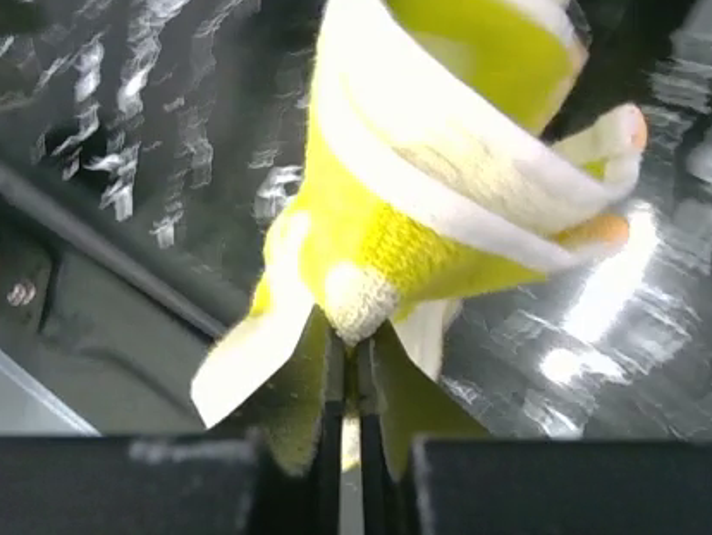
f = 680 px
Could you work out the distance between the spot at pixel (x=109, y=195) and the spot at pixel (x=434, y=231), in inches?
I get 13.3 inches.

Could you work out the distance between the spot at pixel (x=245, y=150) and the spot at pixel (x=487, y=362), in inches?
I get 6.5 inches.

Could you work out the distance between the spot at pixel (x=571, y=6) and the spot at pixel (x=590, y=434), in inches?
I get 7.5 inches.

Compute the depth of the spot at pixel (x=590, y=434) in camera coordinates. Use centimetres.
Maybe 31.7 centimetres.

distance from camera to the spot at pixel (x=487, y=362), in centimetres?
33.0 centimetres or so.

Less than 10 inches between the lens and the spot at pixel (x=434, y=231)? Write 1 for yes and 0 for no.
1

